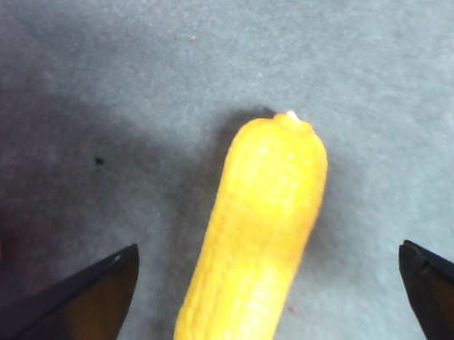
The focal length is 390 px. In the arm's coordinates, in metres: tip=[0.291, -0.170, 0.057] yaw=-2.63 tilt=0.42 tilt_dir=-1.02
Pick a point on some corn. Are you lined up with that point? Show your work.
Corn: at (251, 254)
Where the gripper would land: (270, 252)
Gap right in the picture ≈ -0.007 m
Gap up in the picture ≈ -0.002 m
Picture right, in the arm's axes = (cos(yaw), sin(yaw)) = (cos(-2.63), sin(-2.63)) = (-0.872, -0.490)
Picture up, in the arm's axes = (-sin(yaw), cos(yaw)) = (0.490, -0.872)
Move = gap right · picture right + gap up · picture up = -0.007 · (-0.872, -0.490) + (-0.002) · (0.490, -0.872) = (0.005, 0.005) m
Target = tip + move = (0.291, -0.170) + (0.005, 0.005) = (0.296, -0.165) m
Length of the move = √(0.005² + 0.005²) = 0.007 m
Lined up (within 0.02 m)? 0.007 < 0.02, so yes
